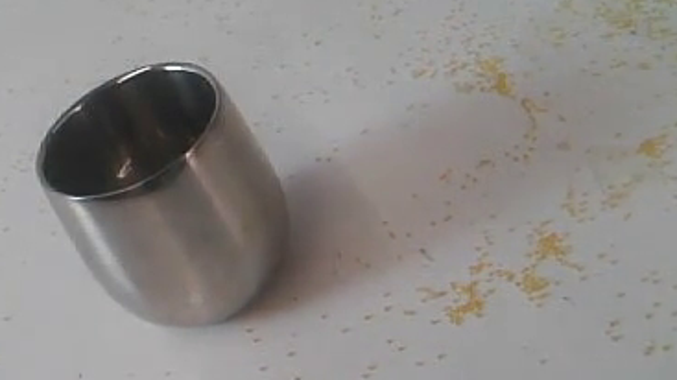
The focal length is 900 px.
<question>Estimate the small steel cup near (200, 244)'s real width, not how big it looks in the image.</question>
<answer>6.9 cm.</answer>
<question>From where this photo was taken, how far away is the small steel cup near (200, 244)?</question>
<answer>29.3 cm.</answer>
